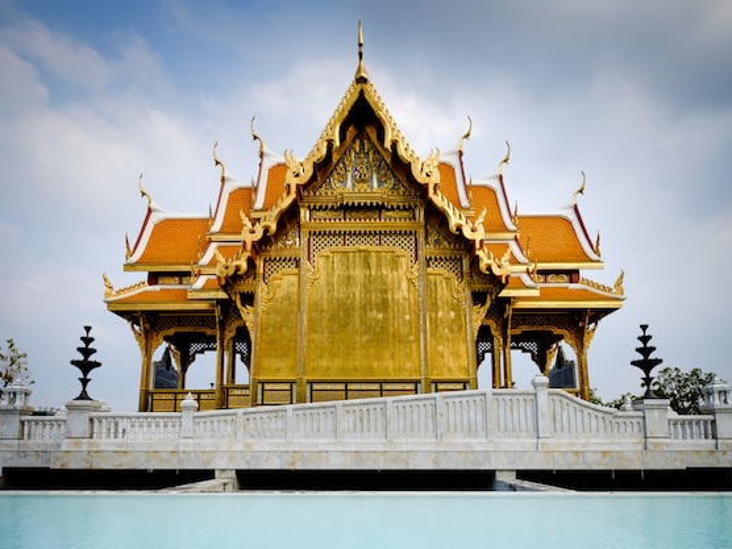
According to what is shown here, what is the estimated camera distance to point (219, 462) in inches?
403

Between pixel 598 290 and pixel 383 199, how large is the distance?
20.0 ft

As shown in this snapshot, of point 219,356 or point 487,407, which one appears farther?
point 219,356

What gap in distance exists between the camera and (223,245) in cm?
1644

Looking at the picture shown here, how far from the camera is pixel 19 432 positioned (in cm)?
1066

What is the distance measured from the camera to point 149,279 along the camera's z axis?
16613 mm

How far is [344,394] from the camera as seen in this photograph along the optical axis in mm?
12761

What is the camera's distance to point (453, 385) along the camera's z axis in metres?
12.9

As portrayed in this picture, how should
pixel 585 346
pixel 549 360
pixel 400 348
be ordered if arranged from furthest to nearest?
pixel 549 360, pixel 585 346, pixel 400 348

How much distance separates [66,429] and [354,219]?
21.9 feet

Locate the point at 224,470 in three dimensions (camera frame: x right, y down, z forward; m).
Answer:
(-2.19, 3.03, 10.22)

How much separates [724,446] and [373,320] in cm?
634

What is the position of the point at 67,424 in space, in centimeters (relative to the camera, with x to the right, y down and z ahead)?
(-477, 240, 1054)

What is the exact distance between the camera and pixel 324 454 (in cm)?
1019

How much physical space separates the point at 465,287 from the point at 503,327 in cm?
212

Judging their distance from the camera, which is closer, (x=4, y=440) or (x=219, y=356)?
(x=4, y=440)

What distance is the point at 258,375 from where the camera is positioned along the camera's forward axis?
42.2ft

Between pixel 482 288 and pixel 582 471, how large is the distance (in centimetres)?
432

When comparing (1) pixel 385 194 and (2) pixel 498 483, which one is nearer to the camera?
(2) pixel 498 483

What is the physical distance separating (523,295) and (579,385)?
342 cm

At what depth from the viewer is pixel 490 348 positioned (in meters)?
19.5

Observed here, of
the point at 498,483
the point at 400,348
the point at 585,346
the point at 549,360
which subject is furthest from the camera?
the point at 549,360

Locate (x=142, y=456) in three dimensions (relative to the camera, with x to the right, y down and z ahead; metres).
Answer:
(-3.49, 2.84, 10.32)
